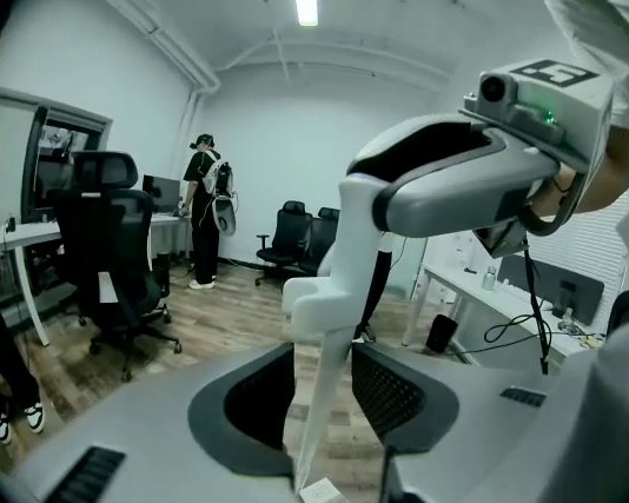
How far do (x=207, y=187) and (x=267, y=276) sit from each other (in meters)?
1.41

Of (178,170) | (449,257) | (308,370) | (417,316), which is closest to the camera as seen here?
(308,370)

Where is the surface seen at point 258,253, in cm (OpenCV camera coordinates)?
(-68.3, 2.7, 213.8)

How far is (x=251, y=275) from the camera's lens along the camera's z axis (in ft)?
8.40

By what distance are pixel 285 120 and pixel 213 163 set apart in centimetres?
136.0

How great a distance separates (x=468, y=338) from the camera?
1.20 meters

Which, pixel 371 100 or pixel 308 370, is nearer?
pixel 308 370

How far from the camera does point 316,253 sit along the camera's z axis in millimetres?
2413

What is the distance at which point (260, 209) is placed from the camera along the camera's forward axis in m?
2.62

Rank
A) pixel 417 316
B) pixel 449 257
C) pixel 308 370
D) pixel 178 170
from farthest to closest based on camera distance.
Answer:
pixel 178 170 > pixel 449 257 > pixel 417 316 > pixel 308 370

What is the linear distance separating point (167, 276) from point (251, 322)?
779 mm

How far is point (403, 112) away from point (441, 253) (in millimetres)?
2263

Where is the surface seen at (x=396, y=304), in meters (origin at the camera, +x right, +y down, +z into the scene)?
(1.137, 0.743, 2.265)

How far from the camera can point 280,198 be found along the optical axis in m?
2.57

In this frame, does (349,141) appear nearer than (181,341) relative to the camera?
No

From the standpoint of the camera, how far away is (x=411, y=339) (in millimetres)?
1494

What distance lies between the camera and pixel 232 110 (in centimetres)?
233.6

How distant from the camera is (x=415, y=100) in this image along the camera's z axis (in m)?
2.12

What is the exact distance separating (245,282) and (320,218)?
1342 mm

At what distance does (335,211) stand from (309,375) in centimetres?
200.7

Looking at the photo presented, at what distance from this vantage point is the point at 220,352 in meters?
1.06

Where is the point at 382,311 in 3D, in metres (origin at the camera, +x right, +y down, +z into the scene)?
(0.824, 0.740, 2.013)
